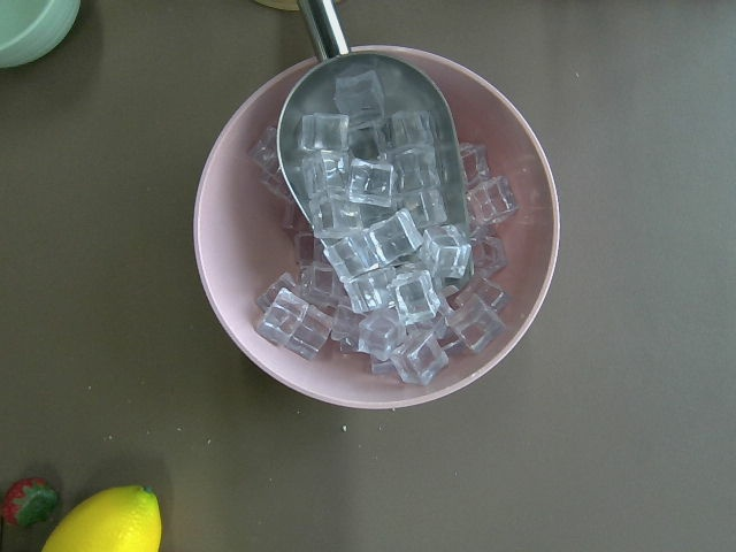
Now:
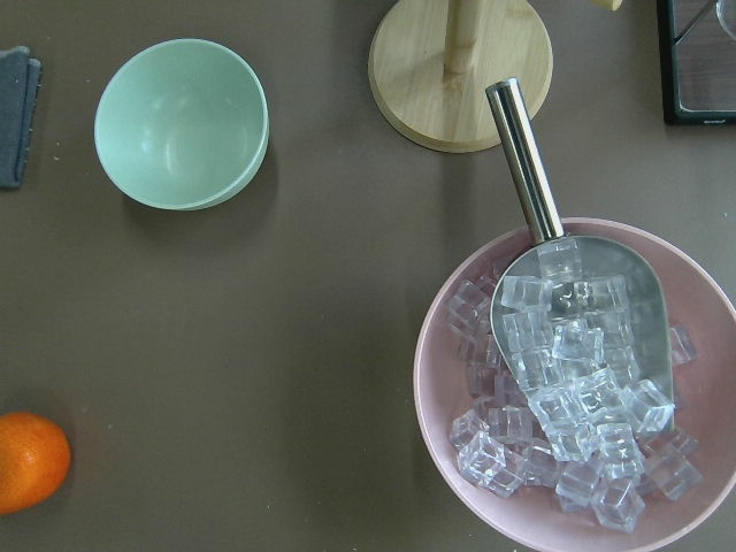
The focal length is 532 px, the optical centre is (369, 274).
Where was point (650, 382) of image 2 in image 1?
[454, 227]
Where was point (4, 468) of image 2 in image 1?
out of view
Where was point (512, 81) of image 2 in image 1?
out of view
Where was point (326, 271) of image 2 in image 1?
[152, 140]
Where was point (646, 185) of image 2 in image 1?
[496, 44]
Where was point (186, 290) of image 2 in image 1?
[3, 161]
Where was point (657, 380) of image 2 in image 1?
[460, 225]
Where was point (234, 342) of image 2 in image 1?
[53, 216]
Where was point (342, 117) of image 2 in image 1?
out of view
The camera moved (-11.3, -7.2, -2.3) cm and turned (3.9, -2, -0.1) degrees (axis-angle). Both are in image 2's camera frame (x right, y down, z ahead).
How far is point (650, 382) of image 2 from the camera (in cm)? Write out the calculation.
In image 1: (454, 227)
Lens distortion: small
Corrected for the turn = (454, 227) rotated by (-3.9, 2, 0.1) degrees = (473, 263)
Disparity in x = 473 - 650 = -177 px
Pixels from centre = 473 - 369 = 104 px
Depth = (focal length * move right - pixels from centre * move ahead) / disparity = (532 * (-11.3) - 104 * (-2.3)) / (-177) = (-6011.6 - (-239.2)) / (-177) = -5772.4 / (-177) = 32.6 cm
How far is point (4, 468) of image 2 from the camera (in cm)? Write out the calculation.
In image 1: out of view, so can't triangulate
Depth by eye ~ 38.3 cm
